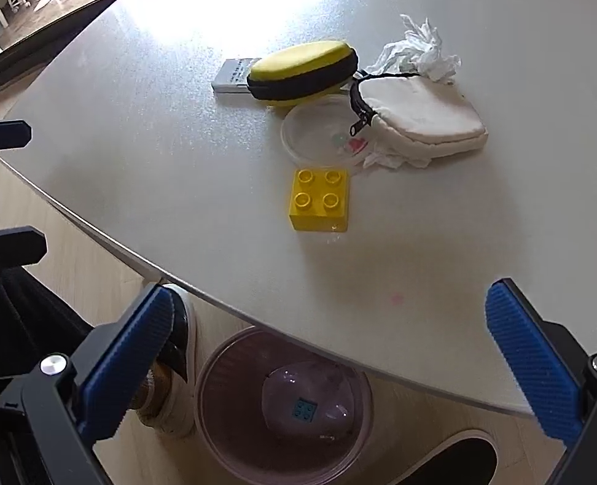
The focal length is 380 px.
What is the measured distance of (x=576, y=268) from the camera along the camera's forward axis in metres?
0.18

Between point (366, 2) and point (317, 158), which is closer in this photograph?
point (317, 158)

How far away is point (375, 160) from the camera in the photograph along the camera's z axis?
23.1 centimetres

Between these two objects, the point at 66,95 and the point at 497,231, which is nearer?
the point at 497,231

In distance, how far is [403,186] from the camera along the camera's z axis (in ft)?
0.75

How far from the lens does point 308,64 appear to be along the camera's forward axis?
0.708 feet

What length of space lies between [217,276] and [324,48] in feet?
0.54

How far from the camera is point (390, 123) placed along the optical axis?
0.20 meters

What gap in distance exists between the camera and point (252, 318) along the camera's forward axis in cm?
21.3

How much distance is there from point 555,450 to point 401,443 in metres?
0.28

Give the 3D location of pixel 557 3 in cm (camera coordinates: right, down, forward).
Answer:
(29.0, -25.5, 28.4)

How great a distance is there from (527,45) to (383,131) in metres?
0.21

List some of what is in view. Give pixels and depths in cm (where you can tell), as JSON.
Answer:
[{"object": "yellow zip case", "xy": [303, 71], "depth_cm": 21.6}, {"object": "pink bin", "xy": [283, 409], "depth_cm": 58.6}, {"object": "crumpled white tissue", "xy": [414, 48], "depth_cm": 24.2}, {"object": "clear plastic lid", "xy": [323, 137]}, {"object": "white pouch", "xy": [420, 123], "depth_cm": 20.0}, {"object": "yellow toy brick", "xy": [320, 200], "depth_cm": 21.3}]

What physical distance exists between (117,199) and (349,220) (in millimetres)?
175

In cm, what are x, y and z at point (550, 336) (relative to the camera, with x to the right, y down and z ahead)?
(6.2, 2.7, 7.8)

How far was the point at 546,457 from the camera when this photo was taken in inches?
18.68

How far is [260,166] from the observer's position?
0.25 meters
